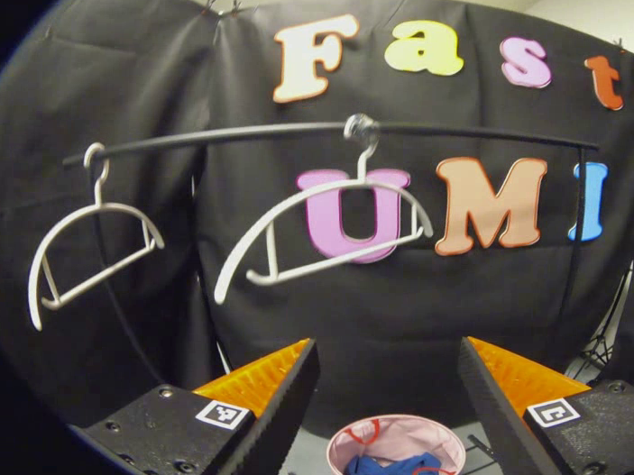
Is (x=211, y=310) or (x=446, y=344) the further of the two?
(x=211, y=310)

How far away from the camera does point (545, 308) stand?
0.61m

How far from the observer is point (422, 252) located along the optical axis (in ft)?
2.18

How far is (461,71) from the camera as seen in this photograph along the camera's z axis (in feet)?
1.81

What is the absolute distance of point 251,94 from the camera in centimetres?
71.4

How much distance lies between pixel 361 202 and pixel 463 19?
2.246 ft

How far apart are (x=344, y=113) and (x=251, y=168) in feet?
0.96

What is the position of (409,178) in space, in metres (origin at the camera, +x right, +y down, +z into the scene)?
(0.216, -0.160, 0.640)

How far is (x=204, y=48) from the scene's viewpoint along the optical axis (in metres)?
0.70

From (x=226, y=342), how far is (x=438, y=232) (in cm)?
74.5

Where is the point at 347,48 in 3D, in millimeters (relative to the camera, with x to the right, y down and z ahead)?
(48, -577, 623)

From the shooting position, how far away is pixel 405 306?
69.4cm

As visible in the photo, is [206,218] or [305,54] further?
[206,218]

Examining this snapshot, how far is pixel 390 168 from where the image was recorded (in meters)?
0.65

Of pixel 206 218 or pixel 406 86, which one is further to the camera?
pixel 206 218

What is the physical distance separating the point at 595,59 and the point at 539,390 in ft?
3.46

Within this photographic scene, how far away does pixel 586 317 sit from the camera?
57.9 cm

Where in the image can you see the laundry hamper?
(443,442)
